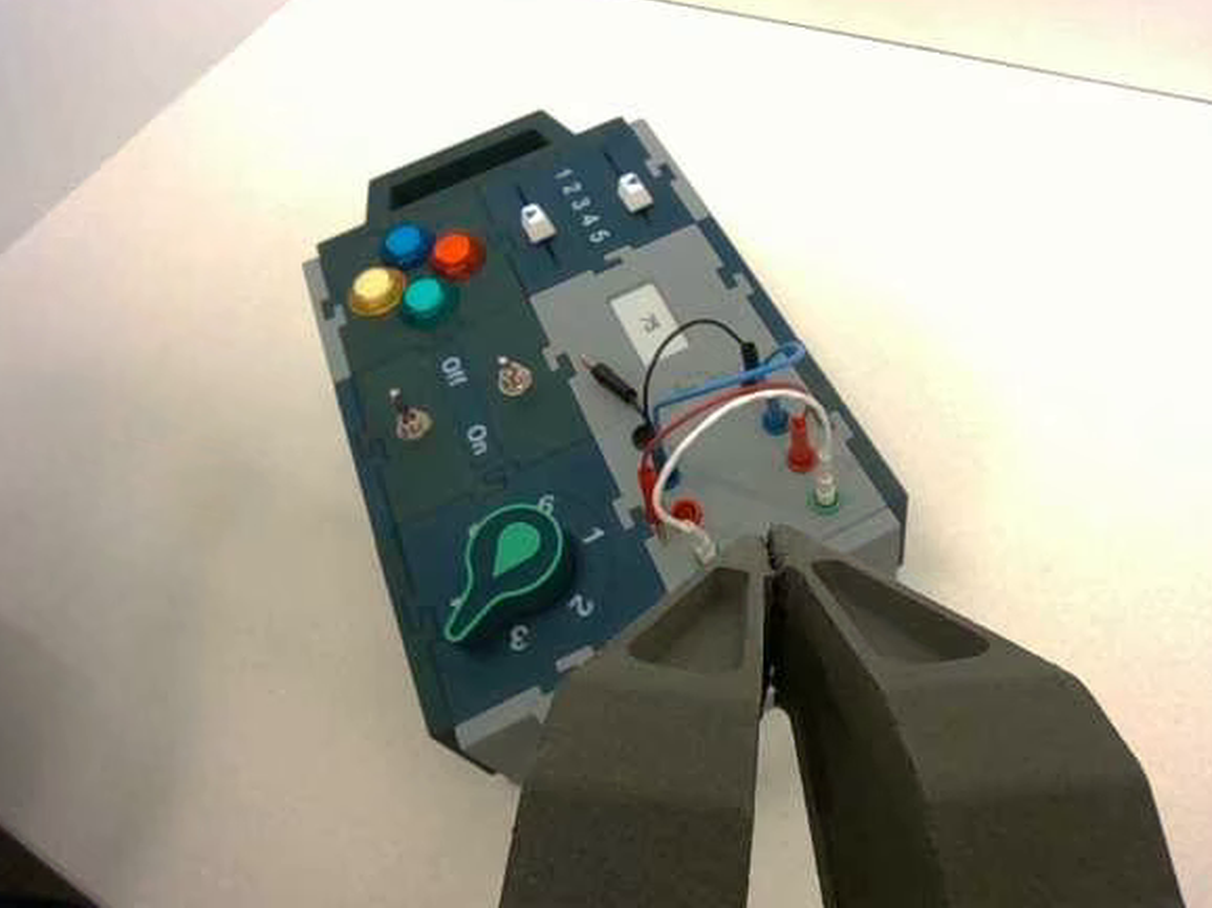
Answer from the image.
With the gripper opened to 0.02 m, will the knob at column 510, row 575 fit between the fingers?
no

